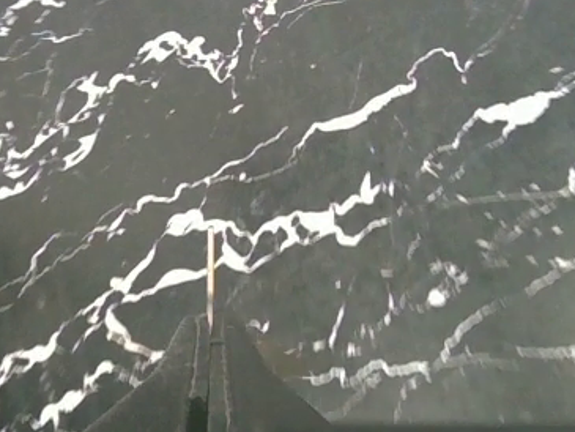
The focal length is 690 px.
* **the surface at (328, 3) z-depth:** 13.6 inches
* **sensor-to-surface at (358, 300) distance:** 11.8 inches
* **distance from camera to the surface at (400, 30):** 12.9 inches
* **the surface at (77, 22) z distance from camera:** 16.3 inches
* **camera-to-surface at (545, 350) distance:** 10.5 inches
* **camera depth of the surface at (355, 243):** 12.1 inches
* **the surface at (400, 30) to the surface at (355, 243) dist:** 4.0 inches
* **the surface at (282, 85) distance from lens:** 13.5 inches
